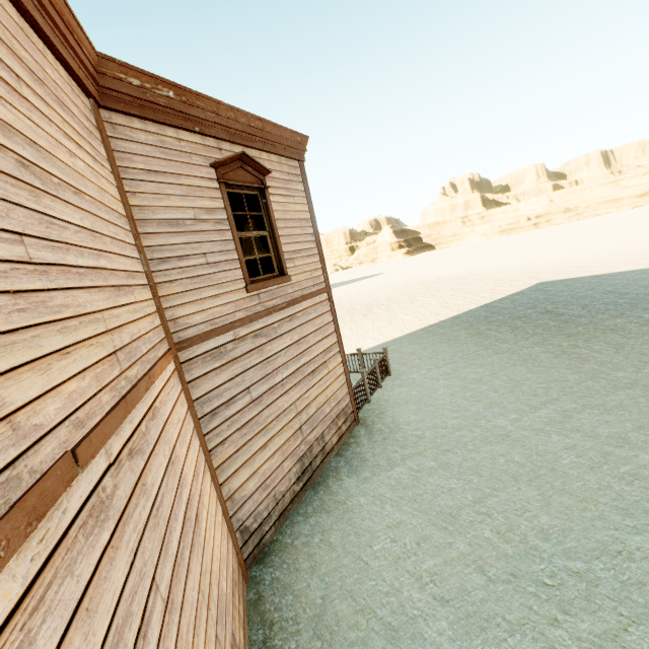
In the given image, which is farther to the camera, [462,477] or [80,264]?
[462,477]

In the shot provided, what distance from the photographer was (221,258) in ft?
16.8

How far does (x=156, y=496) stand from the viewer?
251 cm

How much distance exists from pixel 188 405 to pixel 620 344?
39.6 feet

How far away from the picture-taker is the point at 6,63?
2.04m

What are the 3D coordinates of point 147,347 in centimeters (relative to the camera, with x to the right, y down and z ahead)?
(-178, 23, 327)

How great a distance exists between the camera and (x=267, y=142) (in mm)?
6219

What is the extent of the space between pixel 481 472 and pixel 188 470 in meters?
5.14

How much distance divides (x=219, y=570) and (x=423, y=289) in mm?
27235

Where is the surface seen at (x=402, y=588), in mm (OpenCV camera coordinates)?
(1021, 3476, 4270)

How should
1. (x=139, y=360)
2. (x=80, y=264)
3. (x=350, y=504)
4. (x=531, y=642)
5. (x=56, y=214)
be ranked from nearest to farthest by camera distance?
1. (x=56, y=214)
2. (x=80, y=264)
3. (x=139, y=360)
4. (x=531, y=642)
5. (x=350, y=504)

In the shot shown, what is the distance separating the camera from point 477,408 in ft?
26.5

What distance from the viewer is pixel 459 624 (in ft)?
12.3

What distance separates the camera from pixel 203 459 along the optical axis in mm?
4285

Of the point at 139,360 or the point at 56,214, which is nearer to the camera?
the point at 56,214

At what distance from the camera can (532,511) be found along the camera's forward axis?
4949 mm

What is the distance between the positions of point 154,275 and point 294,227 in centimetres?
348

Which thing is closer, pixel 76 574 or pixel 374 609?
pixel 76 574

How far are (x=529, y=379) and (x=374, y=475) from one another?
5.40m

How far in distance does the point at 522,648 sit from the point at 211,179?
23.2 feet

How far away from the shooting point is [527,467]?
5820 millimetres

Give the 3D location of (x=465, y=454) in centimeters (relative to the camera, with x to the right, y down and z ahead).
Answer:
(284, 262, 652)

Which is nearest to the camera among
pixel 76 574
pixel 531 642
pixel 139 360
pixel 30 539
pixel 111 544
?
pixel 30 539
